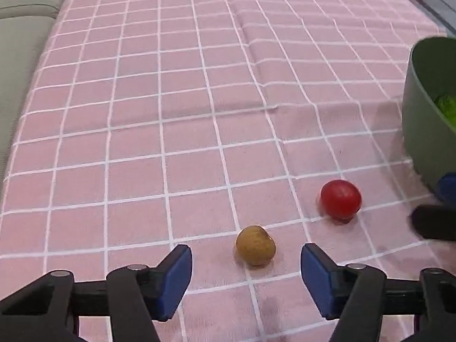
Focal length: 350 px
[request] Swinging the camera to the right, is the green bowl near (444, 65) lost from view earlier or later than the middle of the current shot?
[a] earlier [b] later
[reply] [b] later
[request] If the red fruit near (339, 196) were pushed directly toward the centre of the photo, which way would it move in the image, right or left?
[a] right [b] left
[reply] [b] left
